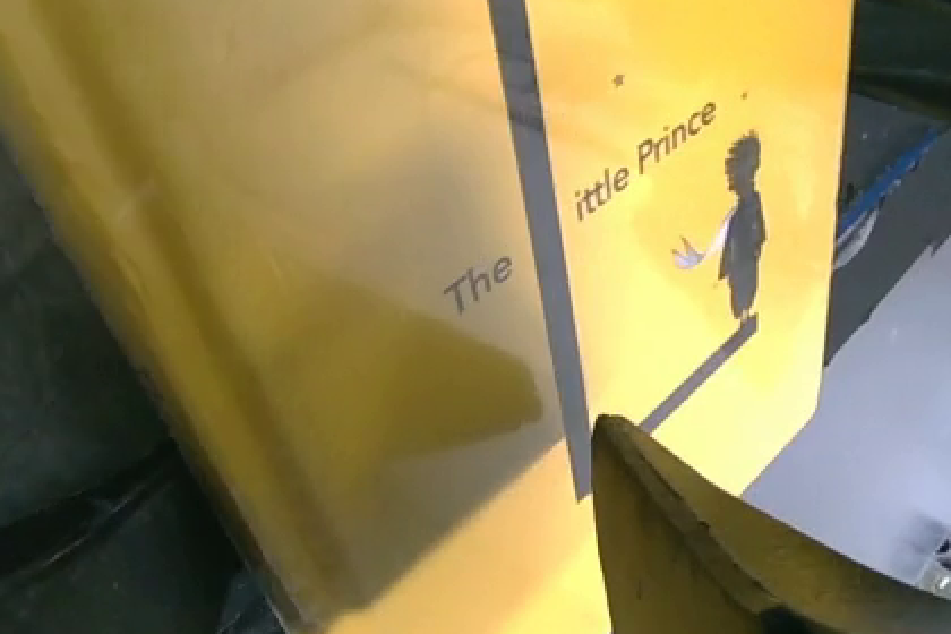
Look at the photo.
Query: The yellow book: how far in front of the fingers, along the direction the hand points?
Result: 7 mm
